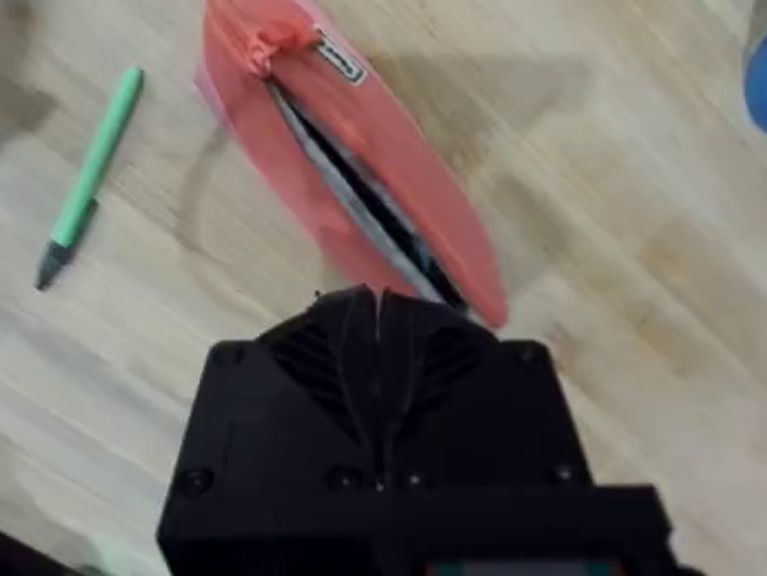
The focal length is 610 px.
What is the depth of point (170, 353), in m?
0.396
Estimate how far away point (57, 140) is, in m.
0.350
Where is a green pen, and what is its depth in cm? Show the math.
Pixel: (79, 207)
Opposite edges: (41, 290), (140, 70)
Size in pixels = √((140 - 41)² + (290 - 70)²) = 241 px
True size ≈ 14.5 cm
Distance = focal length × true size / size in pixels = 610 × 14.5 / 241 = 36.7 cm
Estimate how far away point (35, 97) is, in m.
0.342
